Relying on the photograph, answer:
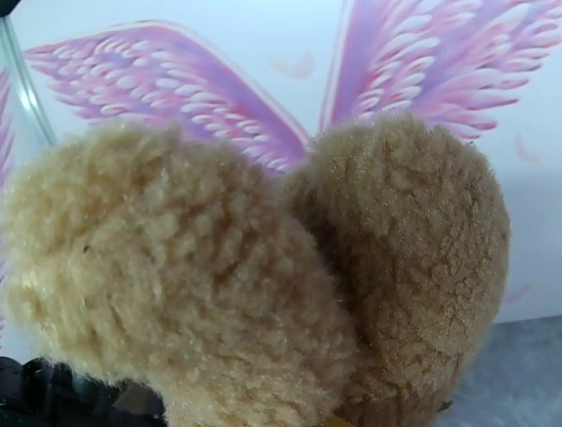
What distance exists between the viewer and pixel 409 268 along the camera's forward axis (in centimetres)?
8.6

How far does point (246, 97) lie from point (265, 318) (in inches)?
20.93

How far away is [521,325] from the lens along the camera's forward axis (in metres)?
0.549

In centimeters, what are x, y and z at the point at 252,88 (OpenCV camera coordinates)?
(-4.3, -19.2, 54.2)

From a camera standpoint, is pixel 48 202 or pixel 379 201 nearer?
pixel 48 202

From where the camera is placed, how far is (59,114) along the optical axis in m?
0.706

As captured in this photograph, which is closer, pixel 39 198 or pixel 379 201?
pixel 39 198

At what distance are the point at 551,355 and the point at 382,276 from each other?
62.9cm

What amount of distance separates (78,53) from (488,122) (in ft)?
2.457

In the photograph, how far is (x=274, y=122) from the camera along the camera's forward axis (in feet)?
1.840

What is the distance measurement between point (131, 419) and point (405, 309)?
0.301 metres

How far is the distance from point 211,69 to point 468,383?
667 mm

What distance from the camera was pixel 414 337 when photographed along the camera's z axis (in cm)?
8.6

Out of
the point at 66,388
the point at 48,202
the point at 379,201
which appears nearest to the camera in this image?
the point at 48,202

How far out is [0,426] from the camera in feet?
0.582

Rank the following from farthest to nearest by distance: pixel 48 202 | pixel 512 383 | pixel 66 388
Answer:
1. pixel 512 383
2. pixel 66 388
3. pixel 48 202

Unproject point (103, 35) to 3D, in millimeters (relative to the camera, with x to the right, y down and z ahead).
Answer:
(-332, -343, 570)

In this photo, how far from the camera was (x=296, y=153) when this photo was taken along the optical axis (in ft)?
1.885

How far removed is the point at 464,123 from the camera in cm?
45.5

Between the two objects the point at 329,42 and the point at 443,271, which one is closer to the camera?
the point at 443,271

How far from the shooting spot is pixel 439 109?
0.459 meters

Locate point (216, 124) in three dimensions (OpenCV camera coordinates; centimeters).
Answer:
(-10.6, -14.9, 59.6)

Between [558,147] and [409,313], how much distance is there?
508 millimetres
